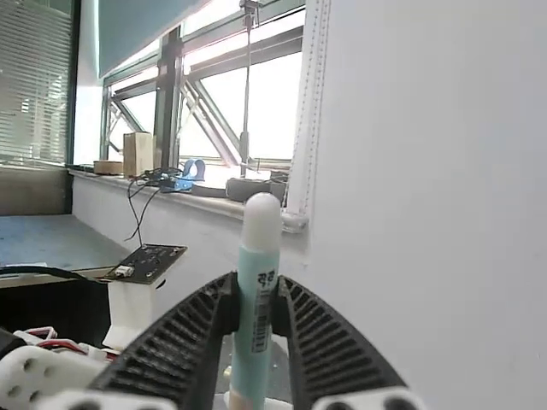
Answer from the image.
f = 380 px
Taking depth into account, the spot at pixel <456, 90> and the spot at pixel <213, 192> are 580 mm apart.
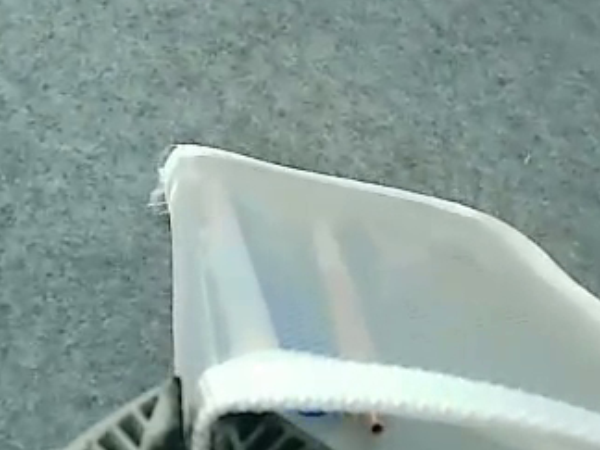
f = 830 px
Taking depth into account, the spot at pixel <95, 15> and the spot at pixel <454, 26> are 159 mm apart.
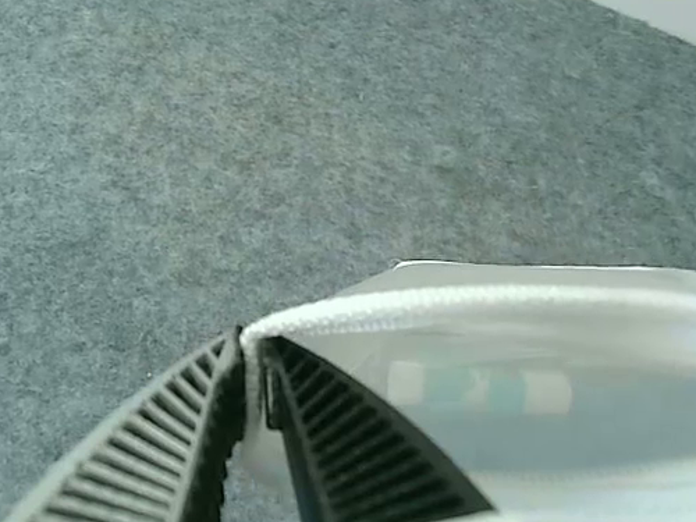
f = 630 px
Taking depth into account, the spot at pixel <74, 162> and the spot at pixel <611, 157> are 303 mm apart.
